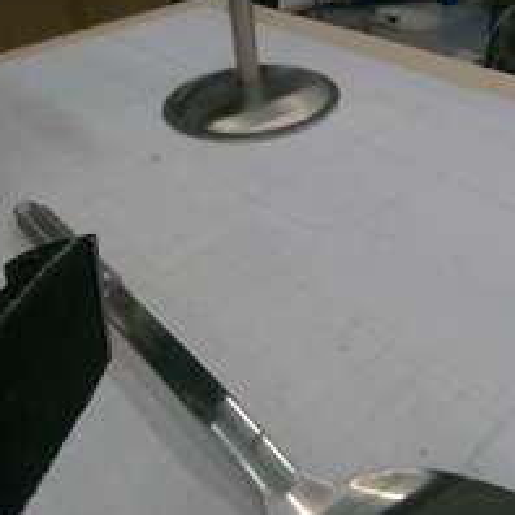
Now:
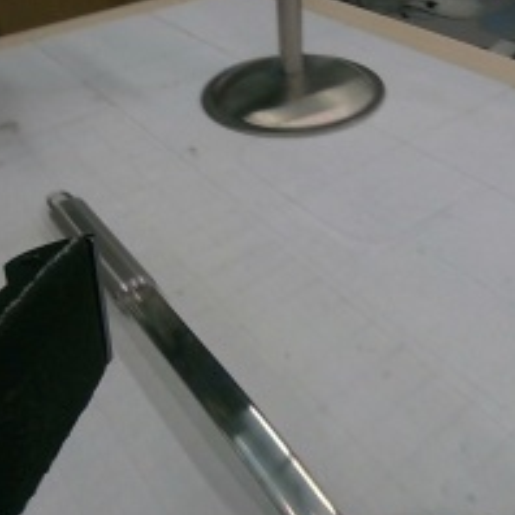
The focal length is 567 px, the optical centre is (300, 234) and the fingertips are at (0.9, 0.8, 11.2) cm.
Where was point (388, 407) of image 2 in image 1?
[345, 377]
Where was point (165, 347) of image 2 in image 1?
[132, 337]
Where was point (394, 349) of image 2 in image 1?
[349, 326]
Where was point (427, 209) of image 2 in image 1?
[381, 199]
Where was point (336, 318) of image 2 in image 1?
[295, 302]
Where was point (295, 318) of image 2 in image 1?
[256, 304]
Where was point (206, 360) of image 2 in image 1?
[173, 346]
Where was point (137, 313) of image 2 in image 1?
[107, 308]
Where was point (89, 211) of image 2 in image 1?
[56, 219]
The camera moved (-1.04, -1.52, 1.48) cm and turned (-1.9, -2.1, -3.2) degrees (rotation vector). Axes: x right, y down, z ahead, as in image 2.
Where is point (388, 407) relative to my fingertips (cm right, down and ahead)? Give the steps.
In image 1: (345, 377)
Lens distortion: small
Corrected for the turn = (345, 377) rotated by (1.9, 2.1, 3.2) degrees = (358, 360)
Parallax in y = 360 - 407 = -47 px
Pixels from centre = 360 - 234 = 126 px
Depth = (focal length * move down - pixels from centre * move ahead) / parallax = (567 * (-1.52) - 126 * 1.48) / (-47) = (-861.84 - 186.48) / (-47) = -1048.32 / (-47) = 22.3 cm
Right of the camera = (x - centre x) * depth / focal length = (388 - 300) * 22.3 / 567 = 3.5 cm
Down from the camera = (y - centre y) * depth / focal length = (407 - 234) * 22.3 / 567 = 6.8 cm
Offset = (right, down, depth) - fingertips = (3.5, 6.8, 22.3) - (0.9, 0.8, 11.2) = (2.6, 6.0, 11.1) cm
Between the fingers? no
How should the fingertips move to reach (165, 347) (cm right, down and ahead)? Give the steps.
In image 1: (132, 337)
Lens distortion: small
Corrected for the turn = (132, 337) rotated by (1.9, 2.1, 3.2) degrees = (150, 308)
Parallax in y = 308 - 347 = -39 px
Pixels from centre = 308 - 234 = 74 px
Depth = (focal length * move down - pixels from centre * move ahead) / parallax = (567 * (-1.52) - 74 * 1.48) / (-39) = (-861.84 - 109.52) / (-39) = -971.36 / (-39) = 24.9 cm
Right of the camera = (x - centre x) * depth / focal length = (165 - 300) * 24.9 / 567 = -5.9 cm
Down from the camera = (y - centre y) * depth / focal length = (347 - 234) * 24.9 / 567 = 5.0 cm
Offset = (right, down, depth) - fingertips = (-5.9, 5.0, 24.9) - (0.9, 0.8, 11.2) = (-6.8, 4.2, 13.7) cm
Between the fingers? no
